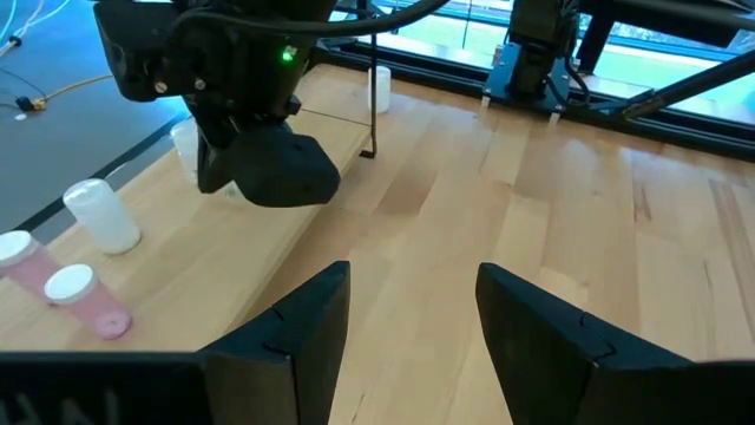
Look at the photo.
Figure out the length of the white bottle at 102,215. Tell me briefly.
It's 66 mm long.
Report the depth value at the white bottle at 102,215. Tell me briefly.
That's 307 mm.
